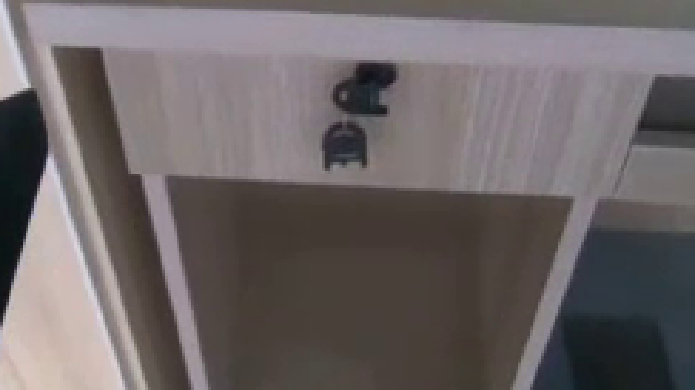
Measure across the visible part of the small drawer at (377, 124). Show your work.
Real size ≈ 29.1 cm
Opposite edges: (118, 113), (630, 136)
Size in pixels = √((630 - 118)² + (136 - 113)²) = 513 px
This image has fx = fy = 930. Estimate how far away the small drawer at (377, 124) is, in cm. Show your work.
Distance = focal length × real size / size in pixels = 930 × 29.1 / 513 = 52.8 cm
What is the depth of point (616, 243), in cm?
117.4
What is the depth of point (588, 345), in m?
1.089
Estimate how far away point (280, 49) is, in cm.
46.9
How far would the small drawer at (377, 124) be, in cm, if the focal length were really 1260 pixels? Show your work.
Distance = focal length × real size / size in pixels = 1260 × 29.1 / 513 = 71.5 cm
